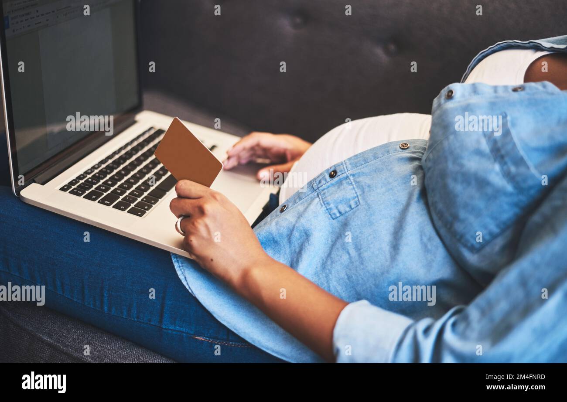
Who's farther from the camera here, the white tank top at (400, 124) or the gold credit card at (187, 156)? The white tank top.
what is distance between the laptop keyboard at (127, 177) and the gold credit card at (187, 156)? Approx. 16.5 centimeters.
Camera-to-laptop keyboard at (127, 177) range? Approx. 97.4 centimeters.
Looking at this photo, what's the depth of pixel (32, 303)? Approx. 94.5 centimeters.
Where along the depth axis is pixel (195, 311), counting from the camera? Approx. 87.1 centimeters.
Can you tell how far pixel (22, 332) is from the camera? Approx. 94.3 centimeters.
